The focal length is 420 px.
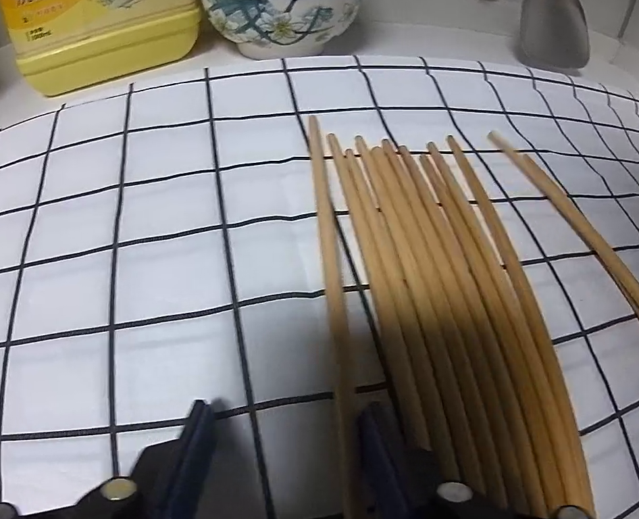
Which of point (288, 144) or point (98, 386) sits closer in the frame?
point (98, 386)

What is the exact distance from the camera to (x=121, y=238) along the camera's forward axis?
16.2cm

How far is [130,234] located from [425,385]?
0.433 feet

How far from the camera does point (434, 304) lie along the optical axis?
0.497 ft

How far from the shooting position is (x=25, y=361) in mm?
123

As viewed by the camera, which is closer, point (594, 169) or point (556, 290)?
point (556, 290)

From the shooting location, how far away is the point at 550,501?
0.105m

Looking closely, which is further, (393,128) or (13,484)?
(393,128)

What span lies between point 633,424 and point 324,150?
0.635 ft

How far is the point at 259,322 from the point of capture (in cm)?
14.3

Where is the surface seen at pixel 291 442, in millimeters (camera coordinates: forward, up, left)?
(118, -55, 8)

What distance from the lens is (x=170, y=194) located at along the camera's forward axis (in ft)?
0.587

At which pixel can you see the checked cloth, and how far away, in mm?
(50, 276), 148 mm

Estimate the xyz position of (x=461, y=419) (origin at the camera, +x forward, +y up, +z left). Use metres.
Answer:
(0.124, -0.051, -0.047)

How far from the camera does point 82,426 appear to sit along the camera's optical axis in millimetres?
112

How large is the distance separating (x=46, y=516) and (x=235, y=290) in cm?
10.3

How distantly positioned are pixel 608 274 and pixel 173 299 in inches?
8.05

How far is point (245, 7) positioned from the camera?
0.222 m
